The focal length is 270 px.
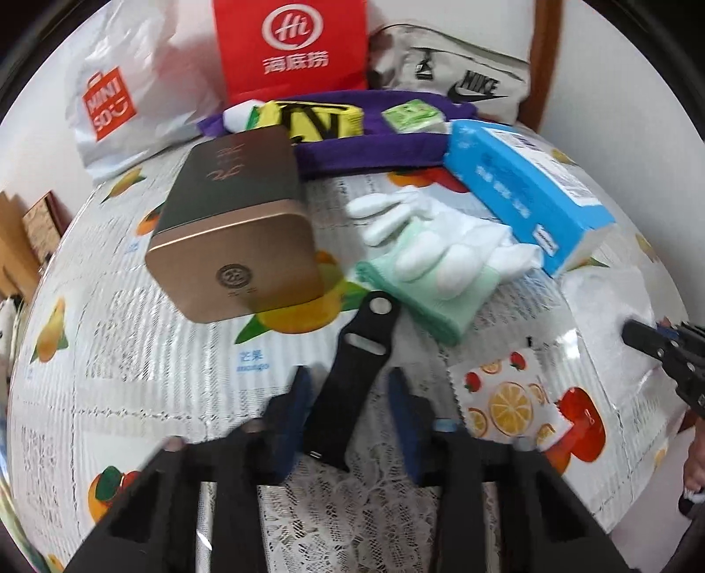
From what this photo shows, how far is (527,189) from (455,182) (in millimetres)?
84

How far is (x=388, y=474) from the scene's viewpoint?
101 mm

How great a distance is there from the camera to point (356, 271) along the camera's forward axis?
0.163m

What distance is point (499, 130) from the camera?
7.36 inches

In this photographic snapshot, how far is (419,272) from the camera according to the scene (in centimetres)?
14.6

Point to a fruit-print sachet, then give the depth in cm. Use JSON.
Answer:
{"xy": [506, 397], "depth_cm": 11.7}

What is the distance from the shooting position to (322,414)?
117 millimetres

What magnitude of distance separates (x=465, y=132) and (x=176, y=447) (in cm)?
27.9

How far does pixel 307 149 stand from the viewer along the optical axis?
7.48 inches

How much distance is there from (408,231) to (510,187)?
0.323ft

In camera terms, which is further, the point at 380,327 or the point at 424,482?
the point at 380,327

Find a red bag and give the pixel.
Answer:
[290,49]

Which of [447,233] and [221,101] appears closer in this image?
[447,233]

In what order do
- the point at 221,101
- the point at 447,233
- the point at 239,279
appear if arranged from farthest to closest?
1. the point at 221,101
2. the point at 447,233
3. the point at 239,279

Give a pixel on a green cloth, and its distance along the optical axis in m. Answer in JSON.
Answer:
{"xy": [423, 299], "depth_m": 0.141}

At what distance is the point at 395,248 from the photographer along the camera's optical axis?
0.546ft

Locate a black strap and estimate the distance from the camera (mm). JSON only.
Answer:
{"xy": [353, 374], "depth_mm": 127}

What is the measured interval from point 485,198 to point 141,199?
359mm

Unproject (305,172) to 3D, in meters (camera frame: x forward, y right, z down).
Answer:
(0.206, -0.036, -0.112)

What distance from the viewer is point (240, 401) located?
0.118 m

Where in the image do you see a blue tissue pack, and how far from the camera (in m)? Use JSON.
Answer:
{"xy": [525, 190], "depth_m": 0.157}

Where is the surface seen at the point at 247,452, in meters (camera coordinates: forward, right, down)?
(0.066, -0.029, 0.042)

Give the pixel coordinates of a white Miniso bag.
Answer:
(111, 101)
